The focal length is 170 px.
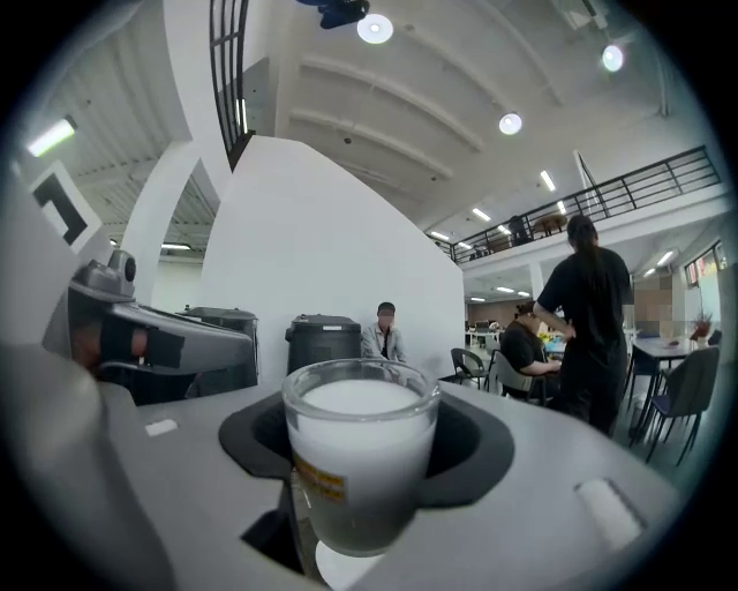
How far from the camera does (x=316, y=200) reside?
197.5 centimetres

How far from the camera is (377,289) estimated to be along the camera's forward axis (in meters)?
2.167

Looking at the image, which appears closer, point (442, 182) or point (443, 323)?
point (443, 323)

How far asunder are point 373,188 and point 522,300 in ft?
23.953

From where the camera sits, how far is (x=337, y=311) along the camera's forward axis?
1914 millimetres

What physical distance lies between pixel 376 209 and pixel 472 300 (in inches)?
262.62

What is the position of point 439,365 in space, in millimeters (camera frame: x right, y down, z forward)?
(1137, 1109, 2483)

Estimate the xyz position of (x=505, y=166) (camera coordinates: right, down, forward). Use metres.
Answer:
(4.001, -3.667, 3.543)

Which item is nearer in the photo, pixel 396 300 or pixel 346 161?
pixel 396 300

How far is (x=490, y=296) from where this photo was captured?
638.5 centimetres

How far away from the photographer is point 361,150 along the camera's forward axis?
432.3 cm

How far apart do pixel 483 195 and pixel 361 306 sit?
548.4cm

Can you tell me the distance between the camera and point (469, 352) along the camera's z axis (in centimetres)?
212.3

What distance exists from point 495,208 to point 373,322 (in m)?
6.898

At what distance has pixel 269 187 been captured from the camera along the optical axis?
175.1 cm

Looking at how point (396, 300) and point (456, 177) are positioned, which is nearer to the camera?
point (396, 300)

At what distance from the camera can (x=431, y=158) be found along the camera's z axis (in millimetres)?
4530
